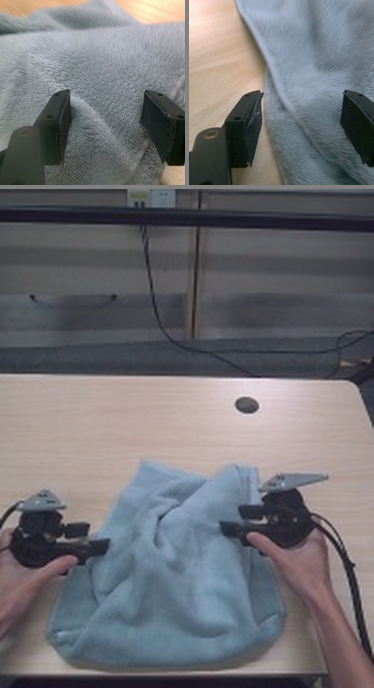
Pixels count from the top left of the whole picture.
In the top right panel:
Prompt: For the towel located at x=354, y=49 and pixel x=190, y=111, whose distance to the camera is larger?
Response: Farther: the towel located at x=354, y=49

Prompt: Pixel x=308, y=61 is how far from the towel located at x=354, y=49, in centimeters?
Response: ~4.0cm

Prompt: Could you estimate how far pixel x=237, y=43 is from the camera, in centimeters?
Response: I'd estimate 15.8cm.

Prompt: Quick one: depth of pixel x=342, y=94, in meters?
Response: The depth is 0.120m.

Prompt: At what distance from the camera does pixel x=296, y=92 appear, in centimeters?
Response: I'd estimate 12.1cm.

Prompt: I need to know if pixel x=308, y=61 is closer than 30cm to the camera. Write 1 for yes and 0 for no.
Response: 1

